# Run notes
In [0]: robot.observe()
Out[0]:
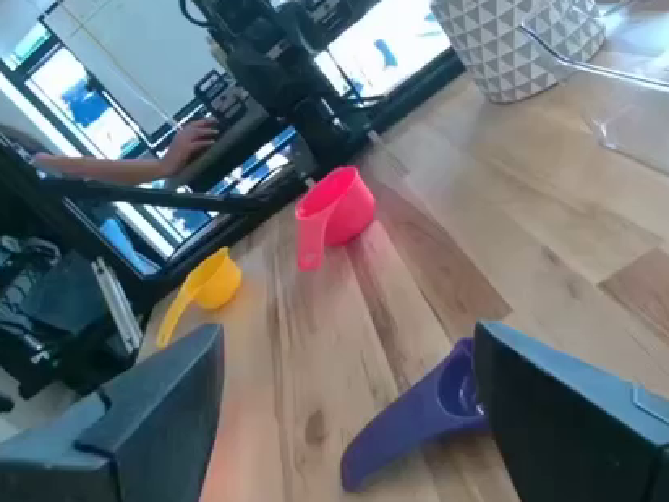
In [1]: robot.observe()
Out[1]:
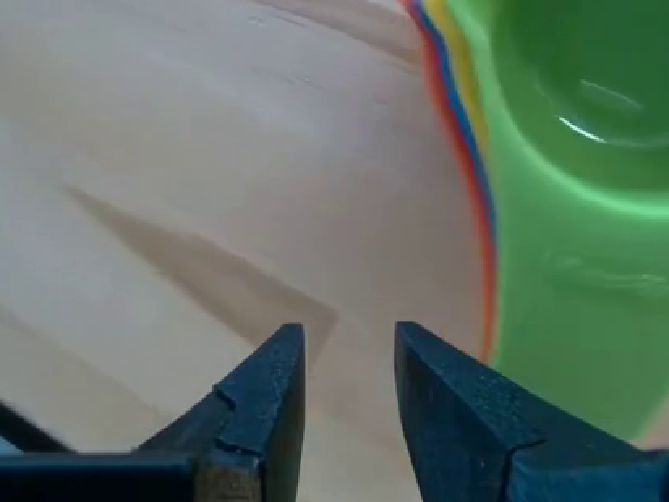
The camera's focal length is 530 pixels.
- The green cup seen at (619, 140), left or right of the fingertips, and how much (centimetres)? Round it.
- Right: 8 cm
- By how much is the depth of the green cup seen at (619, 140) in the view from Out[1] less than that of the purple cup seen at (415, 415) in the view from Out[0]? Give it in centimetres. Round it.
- 15 cm
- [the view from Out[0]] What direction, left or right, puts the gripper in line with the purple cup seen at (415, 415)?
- Right
